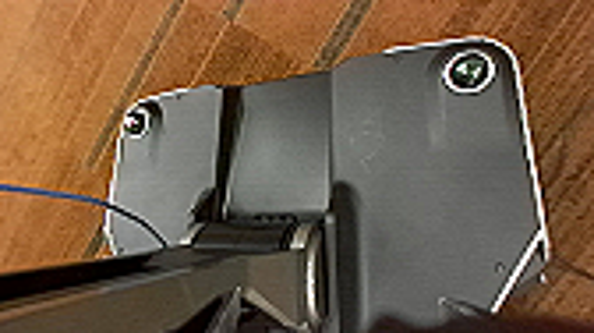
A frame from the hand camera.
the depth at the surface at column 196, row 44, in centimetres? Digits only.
89.6
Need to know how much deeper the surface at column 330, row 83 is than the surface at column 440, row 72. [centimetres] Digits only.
10.5
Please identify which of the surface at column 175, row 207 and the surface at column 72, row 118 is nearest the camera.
surface at column 175, row 207
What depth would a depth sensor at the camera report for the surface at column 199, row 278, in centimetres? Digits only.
21.0
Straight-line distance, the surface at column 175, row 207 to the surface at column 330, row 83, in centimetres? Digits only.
32.2
